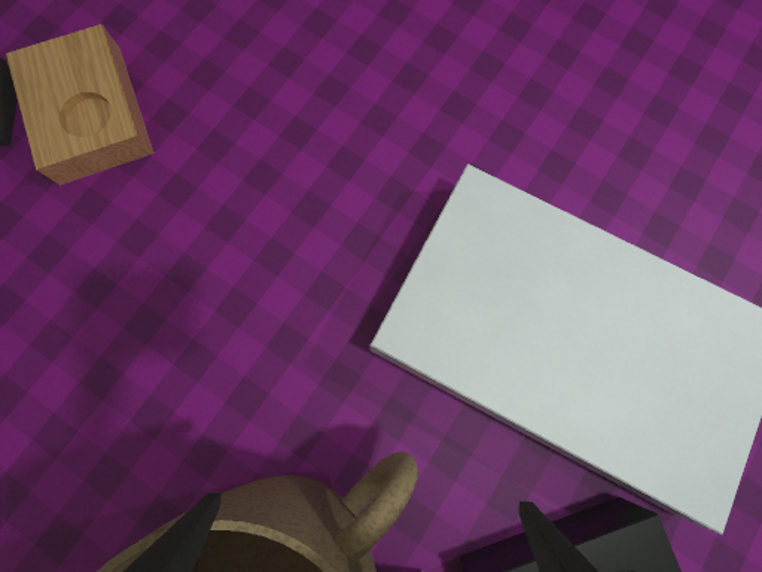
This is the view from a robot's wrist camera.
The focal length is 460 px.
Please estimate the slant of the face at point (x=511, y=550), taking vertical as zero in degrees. 0
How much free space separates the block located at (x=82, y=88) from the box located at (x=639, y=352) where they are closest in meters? 0.170
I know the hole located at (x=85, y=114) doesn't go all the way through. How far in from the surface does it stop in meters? 0.006
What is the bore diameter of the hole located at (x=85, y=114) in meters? 0.028
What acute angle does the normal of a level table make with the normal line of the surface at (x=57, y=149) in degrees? 0
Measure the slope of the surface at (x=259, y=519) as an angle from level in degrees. 89
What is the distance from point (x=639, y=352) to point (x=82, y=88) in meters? 0.331
